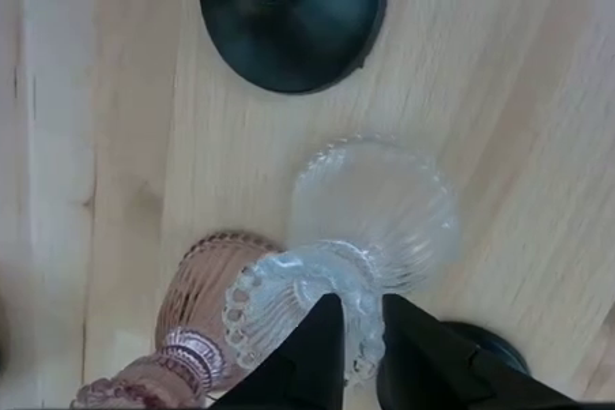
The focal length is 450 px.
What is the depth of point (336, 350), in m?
0.078
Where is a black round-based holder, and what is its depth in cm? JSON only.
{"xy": [291, 33], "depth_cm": 15.2}
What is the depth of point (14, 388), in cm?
34.2
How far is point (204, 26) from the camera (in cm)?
16.6
